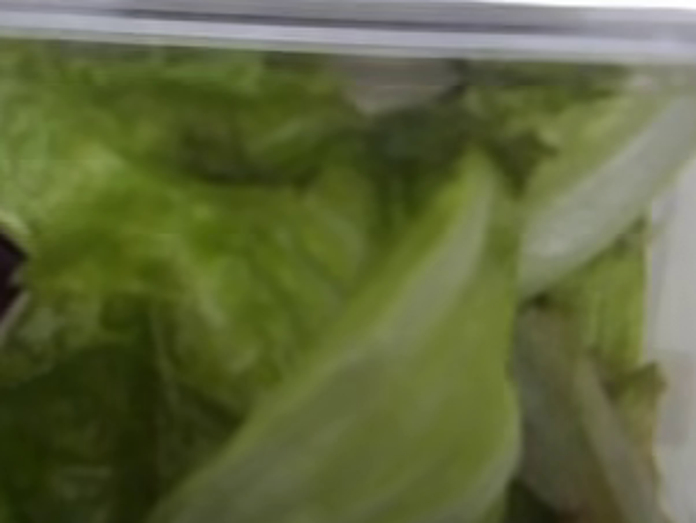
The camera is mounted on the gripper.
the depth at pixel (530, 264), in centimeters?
About 11.9 cm.
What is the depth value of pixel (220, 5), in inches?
About 3.8 in.
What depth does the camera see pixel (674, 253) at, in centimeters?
About 14.8 cm.
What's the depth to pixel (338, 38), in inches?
About 3.8 in.
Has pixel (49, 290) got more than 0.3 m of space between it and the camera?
No.
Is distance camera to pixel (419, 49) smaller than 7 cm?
No.
